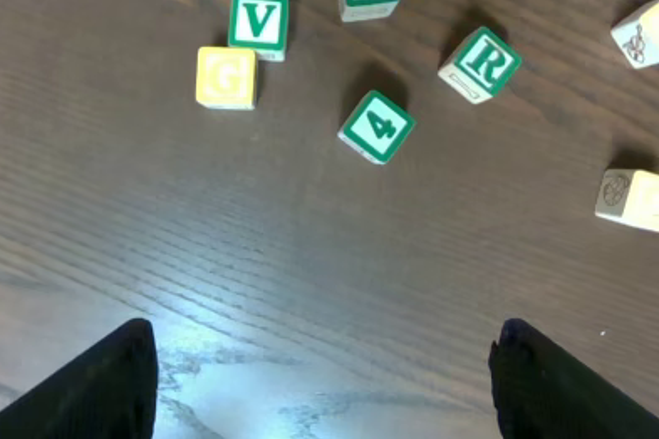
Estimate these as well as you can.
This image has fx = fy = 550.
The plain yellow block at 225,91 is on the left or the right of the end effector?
left
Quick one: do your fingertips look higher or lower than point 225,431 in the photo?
higher
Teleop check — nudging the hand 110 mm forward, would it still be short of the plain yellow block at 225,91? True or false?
true
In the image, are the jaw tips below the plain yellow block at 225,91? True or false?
true
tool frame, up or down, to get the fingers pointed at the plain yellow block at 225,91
down
